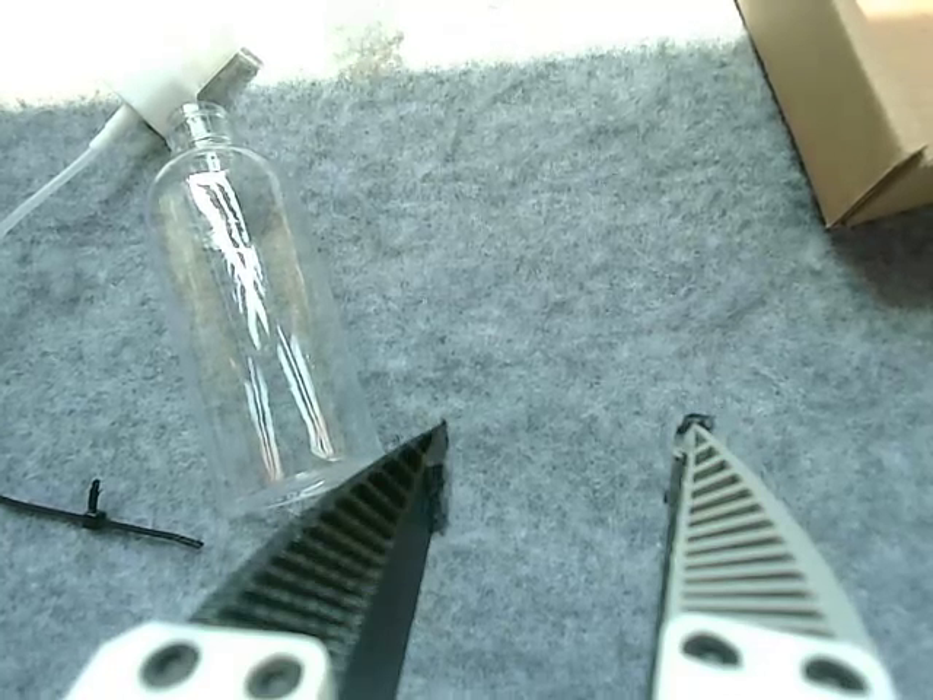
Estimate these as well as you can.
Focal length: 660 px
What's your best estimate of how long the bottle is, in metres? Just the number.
0.114
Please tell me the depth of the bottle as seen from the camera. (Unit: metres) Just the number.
0.191
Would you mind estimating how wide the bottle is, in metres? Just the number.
0.050
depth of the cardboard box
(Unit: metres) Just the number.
0.146
